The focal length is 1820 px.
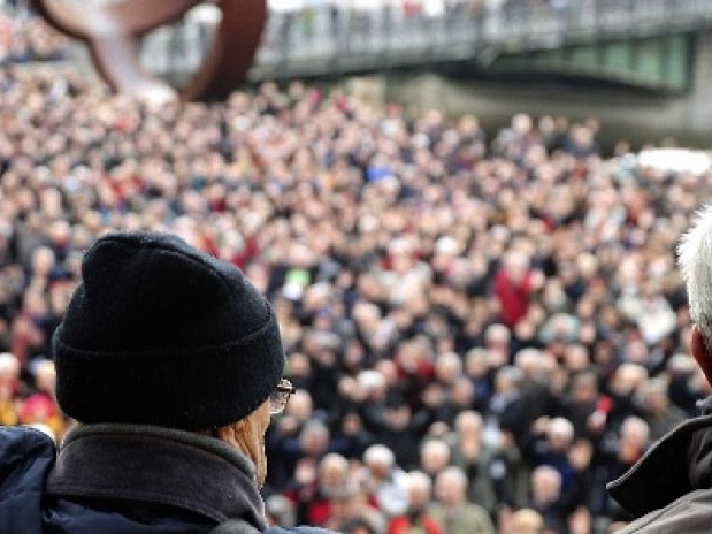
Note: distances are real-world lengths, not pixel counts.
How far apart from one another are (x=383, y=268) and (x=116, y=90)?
8399mm

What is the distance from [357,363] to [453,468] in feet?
7.33

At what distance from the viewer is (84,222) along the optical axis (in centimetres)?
1398

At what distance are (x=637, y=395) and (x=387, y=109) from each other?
3312 cm

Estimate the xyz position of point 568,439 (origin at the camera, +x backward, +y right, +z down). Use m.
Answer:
(-8.35, 0.96, 0.78)

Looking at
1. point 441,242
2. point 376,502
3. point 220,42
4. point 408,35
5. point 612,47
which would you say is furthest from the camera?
point 612,47

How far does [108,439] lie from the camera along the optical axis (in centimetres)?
167

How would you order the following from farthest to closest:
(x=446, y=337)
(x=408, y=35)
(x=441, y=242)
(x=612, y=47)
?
(x=612, y=47), (x=408, y=35), (x=441, y=242), (x=446, y=337)

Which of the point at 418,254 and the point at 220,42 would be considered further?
the point at 220,42

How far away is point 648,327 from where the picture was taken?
1122cm

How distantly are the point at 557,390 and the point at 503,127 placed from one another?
37465 millimetres

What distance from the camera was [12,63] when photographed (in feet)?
88.2

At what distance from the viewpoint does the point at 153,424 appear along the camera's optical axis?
166 cm

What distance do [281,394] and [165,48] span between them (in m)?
29.2

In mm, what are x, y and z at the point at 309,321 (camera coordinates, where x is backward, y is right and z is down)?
(-10841, -274, 325)

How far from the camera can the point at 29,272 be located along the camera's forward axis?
11.9 meters

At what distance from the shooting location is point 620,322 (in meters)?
11.3

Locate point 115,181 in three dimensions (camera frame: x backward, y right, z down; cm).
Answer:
(-1566, -208, -74)

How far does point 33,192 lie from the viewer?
14198 millimetres

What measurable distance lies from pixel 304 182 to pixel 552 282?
4266mm

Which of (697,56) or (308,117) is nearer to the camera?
(308,117)

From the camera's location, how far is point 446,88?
46394 mm
